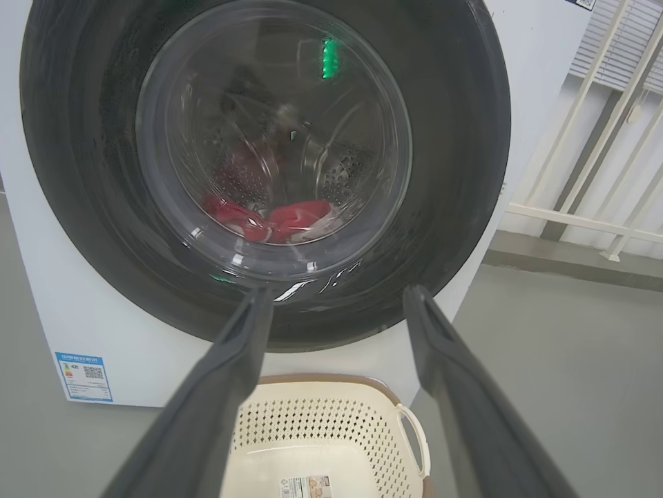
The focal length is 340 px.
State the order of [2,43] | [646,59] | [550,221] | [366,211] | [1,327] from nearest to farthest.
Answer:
[2,43] → [366,211] → [1,327] → [646,59] → [550,221]

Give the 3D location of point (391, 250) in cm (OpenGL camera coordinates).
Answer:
(7.3, -0.2, -40.6)

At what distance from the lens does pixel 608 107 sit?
112.7 cm

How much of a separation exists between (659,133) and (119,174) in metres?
1.650

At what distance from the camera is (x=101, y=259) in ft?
1.233

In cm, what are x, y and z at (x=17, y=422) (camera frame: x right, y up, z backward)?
(-49.2, -27.3, -51.2)

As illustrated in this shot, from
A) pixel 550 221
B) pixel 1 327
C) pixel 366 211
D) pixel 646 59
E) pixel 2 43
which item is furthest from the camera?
pixel 550 221

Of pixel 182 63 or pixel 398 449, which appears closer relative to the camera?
pixel 182 63

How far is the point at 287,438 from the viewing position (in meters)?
0.562

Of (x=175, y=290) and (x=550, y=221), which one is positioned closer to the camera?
(x=175, y=290)

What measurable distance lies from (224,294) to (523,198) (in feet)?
4.498

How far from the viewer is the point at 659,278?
131.7 cm

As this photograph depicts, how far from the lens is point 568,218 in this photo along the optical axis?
4.529 ft

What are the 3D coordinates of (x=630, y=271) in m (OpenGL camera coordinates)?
(1.227, -0.093, -1.322)

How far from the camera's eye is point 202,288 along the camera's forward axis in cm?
41.4

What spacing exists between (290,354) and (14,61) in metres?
0.465

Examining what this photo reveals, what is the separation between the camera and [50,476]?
462 mm

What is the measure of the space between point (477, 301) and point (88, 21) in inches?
43.23

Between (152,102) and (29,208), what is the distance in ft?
0.613

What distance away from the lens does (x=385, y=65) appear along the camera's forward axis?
319 millimetres

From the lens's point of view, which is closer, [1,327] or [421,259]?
[421,259]

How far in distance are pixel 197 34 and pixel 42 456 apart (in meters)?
0.614

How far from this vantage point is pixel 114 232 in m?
0.367
